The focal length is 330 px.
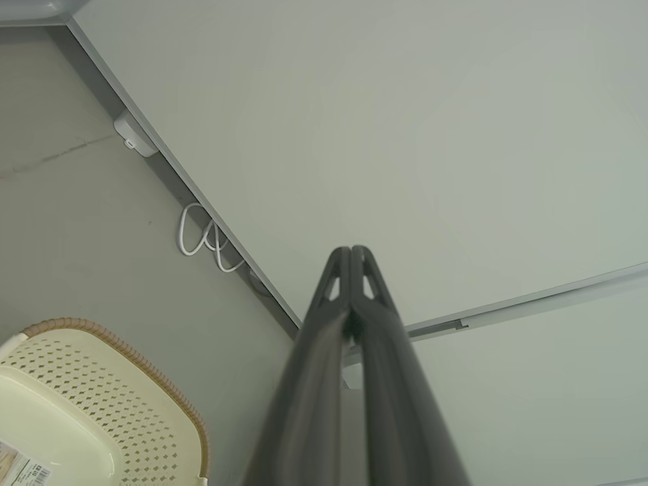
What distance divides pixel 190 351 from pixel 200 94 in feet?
1.658

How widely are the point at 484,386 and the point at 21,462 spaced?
108.8 centimetres

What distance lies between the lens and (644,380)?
90.5 centimetres

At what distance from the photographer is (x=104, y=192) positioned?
2.120 feet

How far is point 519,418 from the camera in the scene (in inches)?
43.32

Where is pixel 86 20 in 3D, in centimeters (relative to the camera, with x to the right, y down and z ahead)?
(-41.8, -39.2, 59.2)

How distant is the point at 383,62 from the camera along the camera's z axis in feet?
1.824

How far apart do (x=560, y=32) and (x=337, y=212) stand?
523 millimetres

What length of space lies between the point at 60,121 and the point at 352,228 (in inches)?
22.88

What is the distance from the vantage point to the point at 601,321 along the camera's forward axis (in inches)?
31.70

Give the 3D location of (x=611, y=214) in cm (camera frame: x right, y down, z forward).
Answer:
(62.5, -6.0, 64.2)

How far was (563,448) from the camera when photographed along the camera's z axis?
117.6cm

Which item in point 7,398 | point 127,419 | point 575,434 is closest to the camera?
point 7,398

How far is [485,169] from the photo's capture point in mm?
633

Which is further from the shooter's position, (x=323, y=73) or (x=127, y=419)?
(x=323, y=73)

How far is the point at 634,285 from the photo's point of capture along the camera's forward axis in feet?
2.353

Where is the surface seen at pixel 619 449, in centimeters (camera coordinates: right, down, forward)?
(114.4, 81.0, 114.1)

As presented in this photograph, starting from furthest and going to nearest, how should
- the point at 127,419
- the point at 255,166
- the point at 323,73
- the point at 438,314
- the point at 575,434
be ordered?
the point at 575,434
the point at 438,314
the point at 255,166
the point at 323,73
the point at 127,419

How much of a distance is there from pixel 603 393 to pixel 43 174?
5.018 ft

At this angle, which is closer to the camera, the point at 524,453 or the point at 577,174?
the point at 577,174

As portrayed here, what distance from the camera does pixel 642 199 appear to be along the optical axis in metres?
0.611

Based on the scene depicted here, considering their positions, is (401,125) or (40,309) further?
(401,125)

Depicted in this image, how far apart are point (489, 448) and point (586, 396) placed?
444 mm
